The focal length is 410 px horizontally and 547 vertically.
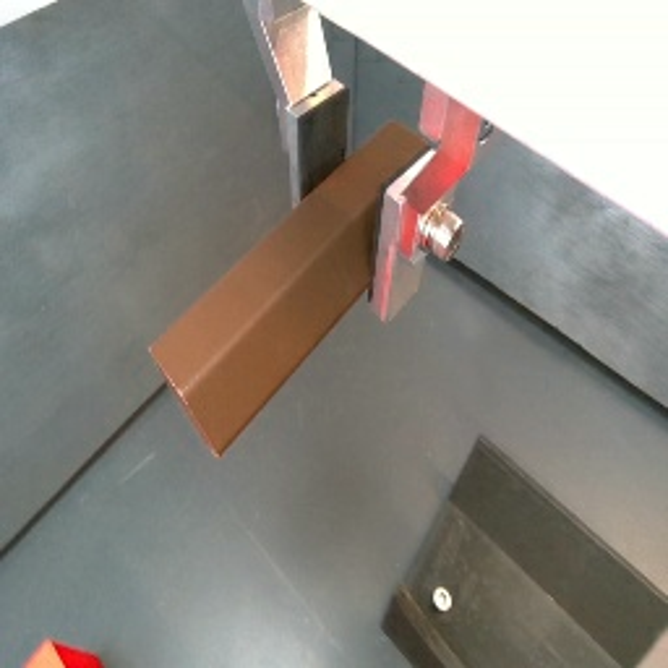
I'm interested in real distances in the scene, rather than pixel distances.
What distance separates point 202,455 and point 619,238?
34.1 cm

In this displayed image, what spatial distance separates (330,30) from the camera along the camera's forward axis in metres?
0.397

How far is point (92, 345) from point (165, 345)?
22.0 cm

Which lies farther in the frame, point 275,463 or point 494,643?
point 275,463

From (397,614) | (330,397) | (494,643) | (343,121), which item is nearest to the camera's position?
(343,121)

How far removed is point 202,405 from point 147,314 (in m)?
0.231

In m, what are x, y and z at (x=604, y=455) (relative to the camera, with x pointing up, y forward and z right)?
(-0.065, 0.295, 0.203)

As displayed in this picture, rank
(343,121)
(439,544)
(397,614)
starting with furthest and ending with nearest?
(439,544), (397,614), (343,121)

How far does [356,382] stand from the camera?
1.076ft

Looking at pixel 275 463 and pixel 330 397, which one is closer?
pixel 275 463

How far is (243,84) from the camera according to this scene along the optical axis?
35.1 cm

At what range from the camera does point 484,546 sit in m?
0.262

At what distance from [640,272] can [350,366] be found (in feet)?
0.742

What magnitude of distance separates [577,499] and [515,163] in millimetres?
207

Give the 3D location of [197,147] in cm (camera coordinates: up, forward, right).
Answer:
(11.6, 33.1, -10.5)

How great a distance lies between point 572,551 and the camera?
24.0cm

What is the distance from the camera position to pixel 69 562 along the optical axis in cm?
27.0

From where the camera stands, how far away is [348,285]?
0.451 feet

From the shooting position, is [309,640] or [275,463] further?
[275,463]

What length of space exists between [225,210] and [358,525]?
8.58 inches

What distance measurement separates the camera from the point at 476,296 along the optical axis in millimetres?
364

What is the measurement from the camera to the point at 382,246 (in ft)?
0.418

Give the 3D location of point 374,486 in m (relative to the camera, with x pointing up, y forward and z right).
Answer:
(-0.080, 0.289, 0.034)
